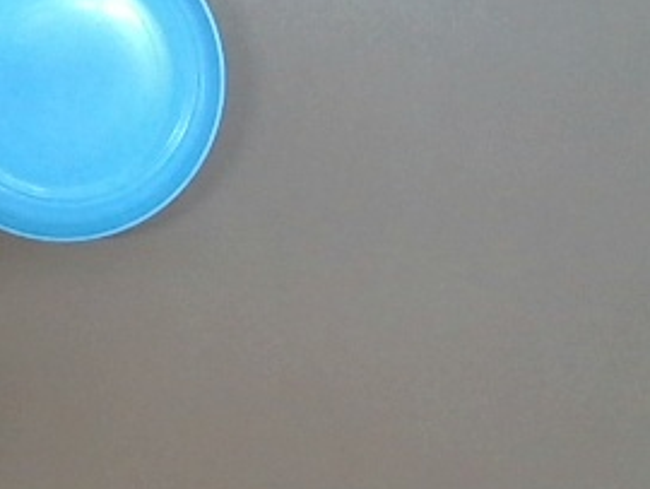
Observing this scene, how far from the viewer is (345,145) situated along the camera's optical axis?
60.3 cm

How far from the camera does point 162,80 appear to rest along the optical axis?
56.3 centimetres

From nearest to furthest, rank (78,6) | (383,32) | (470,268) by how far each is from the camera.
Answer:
1. (78,6)
2. (383,32)
3. (470,268)

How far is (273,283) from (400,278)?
8.5cm

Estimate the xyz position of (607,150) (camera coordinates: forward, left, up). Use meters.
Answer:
(0.638, -0.178, 0.061)

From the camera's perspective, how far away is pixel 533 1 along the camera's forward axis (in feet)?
1.966

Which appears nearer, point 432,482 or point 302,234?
point 302,234

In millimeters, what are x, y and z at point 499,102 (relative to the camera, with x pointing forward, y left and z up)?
(615, -107, 90)

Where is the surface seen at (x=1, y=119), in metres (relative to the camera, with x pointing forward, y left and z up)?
(0.549, 0.198, 0.077)

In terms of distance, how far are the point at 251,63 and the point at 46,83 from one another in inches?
4.99

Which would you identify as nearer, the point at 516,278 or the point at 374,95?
the point at 374,95

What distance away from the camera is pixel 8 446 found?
62.0cm

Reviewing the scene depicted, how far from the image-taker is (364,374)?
25.72 inches

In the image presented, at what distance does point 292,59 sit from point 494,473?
0.330 m

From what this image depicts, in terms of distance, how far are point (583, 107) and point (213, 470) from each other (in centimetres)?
34.5

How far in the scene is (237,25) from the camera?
568mm

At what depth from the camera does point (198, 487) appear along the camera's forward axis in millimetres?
656

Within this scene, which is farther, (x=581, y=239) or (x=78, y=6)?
(x=581, y=239)

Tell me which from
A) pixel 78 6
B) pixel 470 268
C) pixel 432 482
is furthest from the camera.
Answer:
pixel 432 482

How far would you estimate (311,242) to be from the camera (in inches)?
24.34

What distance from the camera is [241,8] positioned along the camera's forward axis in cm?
56.6

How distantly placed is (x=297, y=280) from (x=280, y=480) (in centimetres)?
15.0

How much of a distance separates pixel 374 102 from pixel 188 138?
12.0 cm
